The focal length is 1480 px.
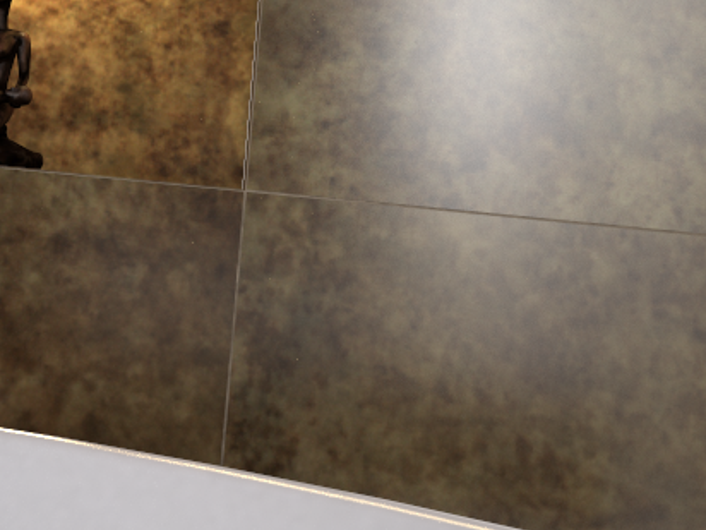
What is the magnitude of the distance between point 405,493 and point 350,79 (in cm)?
42

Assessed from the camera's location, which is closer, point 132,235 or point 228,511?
point 228,511

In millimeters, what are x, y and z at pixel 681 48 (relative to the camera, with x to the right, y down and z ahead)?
(357, -233, 1650)

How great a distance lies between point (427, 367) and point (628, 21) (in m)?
0.43

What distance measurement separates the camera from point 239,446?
5.33 feet

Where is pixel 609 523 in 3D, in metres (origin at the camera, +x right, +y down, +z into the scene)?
(0.25, 0.25, 1.65)

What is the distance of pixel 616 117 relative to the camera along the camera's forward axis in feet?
5.40

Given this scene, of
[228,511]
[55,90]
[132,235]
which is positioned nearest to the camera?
[228,511]

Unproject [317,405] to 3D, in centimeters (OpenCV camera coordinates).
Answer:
(-4, 14, 163)

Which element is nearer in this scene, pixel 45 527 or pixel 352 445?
pixel 45 527

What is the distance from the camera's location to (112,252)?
5.28 feet

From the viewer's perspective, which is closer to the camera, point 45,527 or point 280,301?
point 45,527

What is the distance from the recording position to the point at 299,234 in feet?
5.32

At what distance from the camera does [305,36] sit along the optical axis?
1619mm

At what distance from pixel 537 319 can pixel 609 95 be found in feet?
0.82

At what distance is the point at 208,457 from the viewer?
5.32 ft

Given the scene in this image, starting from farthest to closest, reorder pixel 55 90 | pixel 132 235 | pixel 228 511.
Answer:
pixel 55 90, pixel 132 235, pixel 228 511

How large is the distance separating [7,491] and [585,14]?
1.07 meters

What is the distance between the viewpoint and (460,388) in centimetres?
164

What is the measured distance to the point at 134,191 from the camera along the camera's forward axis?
1.61 metres

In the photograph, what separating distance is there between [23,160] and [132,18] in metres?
0.33

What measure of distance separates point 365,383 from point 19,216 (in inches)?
15.8

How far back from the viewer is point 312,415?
1.63 meters
